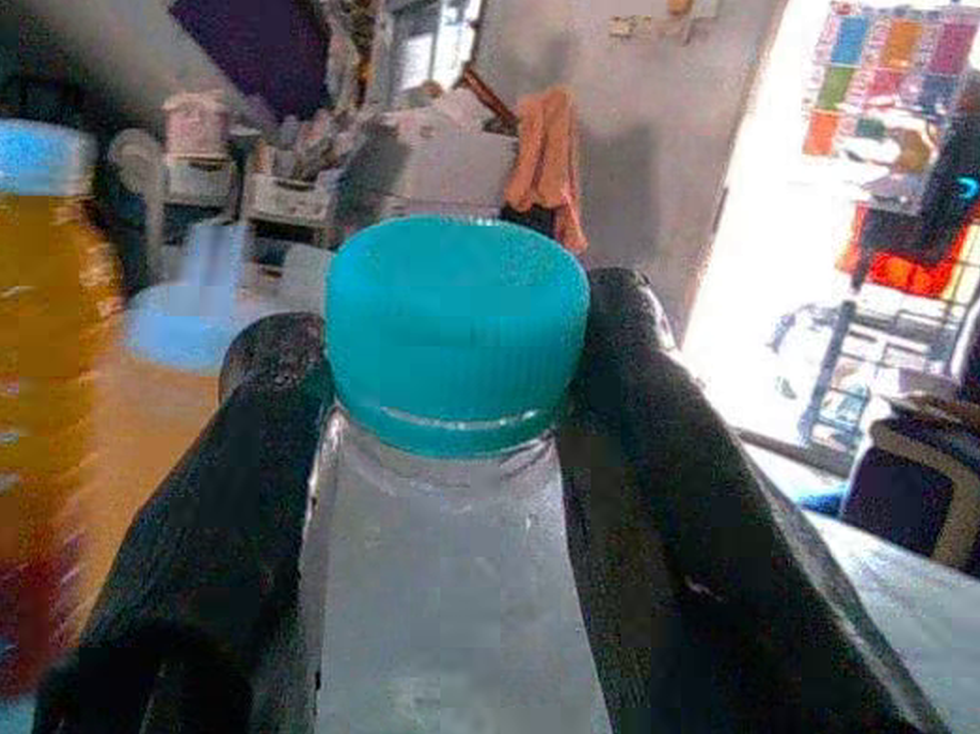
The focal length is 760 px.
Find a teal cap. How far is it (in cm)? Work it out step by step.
Location: (458, 317)
Edges: (328, 336), (584, 336)
Apparent size = 584 - 328 = 256 px
Real size: about 2.8 cm
Distance = focal length * real size / apparent size = 760 * 2.8 / 256 = 8.3 cm
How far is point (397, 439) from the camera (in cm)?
8.3
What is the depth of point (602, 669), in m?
0.08
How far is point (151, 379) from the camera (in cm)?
18.7
